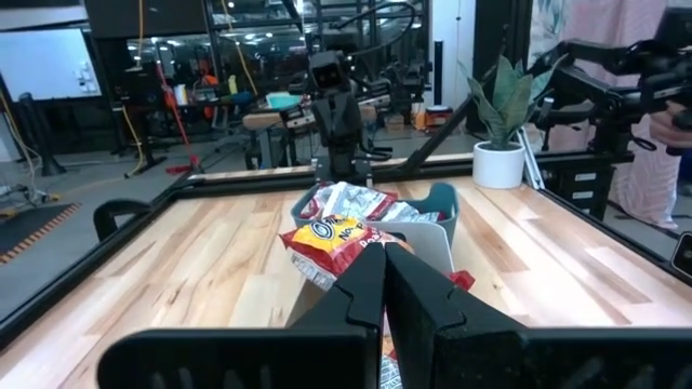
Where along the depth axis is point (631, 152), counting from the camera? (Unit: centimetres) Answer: 76.0cm
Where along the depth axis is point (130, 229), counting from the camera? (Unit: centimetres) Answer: 59.9cm
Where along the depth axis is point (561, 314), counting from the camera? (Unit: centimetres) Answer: 34.0cm
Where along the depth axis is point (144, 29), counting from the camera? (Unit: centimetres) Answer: 402.0cm
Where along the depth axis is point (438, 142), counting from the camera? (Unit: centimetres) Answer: 73.5cm
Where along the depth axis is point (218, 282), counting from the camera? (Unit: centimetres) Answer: 44.6cm
